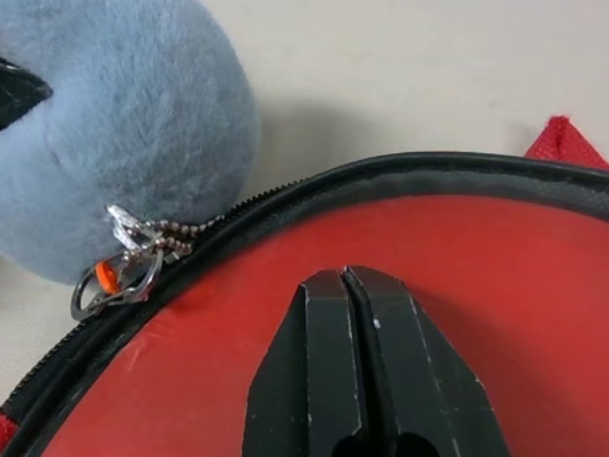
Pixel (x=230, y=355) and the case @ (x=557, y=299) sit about 63 millimetres from each other.
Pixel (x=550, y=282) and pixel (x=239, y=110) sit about 73 millimetres from each other.
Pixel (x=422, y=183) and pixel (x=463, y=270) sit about 23 millimetres from each other.
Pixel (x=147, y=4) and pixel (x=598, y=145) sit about 118 millimetres from each other.
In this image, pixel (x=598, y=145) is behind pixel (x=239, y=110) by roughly 25 millimetres.
